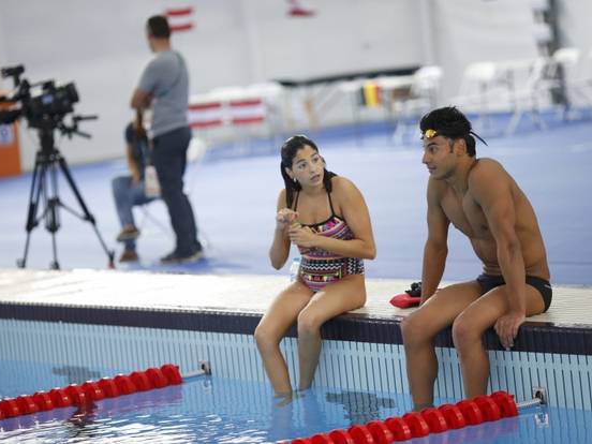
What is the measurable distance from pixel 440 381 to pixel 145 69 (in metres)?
8.23

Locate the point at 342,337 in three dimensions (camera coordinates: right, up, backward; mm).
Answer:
(210, -519, -10431)

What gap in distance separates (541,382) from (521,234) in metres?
0.61

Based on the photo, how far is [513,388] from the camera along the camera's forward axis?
9.32 metres

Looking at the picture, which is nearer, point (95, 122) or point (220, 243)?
point (220, 243)

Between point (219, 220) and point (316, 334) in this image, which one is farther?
point (219, 220)

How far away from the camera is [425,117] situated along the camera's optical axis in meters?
9.22

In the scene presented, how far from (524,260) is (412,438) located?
88 cm

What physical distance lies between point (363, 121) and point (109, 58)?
28.7 feet

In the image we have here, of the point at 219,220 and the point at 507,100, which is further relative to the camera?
the point at 507,100

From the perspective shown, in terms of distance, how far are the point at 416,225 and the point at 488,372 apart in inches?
389

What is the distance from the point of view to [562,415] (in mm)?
9038

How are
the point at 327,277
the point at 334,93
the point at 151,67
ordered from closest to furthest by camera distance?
the point at 327,277, the point at 151,67, the point at 334,93

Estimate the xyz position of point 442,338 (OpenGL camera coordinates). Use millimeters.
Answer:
(602, -479, -9535)

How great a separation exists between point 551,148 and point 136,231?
1060 centimetres

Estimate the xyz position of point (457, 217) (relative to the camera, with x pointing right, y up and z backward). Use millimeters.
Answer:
(650, 19, -9332)

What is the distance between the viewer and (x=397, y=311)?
33.6ft

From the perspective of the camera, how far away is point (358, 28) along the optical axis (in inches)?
2017

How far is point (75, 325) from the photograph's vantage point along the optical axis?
13227 mm

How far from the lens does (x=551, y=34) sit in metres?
40.8

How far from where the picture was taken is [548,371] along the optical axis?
9069 mm

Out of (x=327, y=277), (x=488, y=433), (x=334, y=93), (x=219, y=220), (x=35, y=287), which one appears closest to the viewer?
(x=488, y=433)

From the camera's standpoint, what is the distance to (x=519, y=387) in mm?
9279
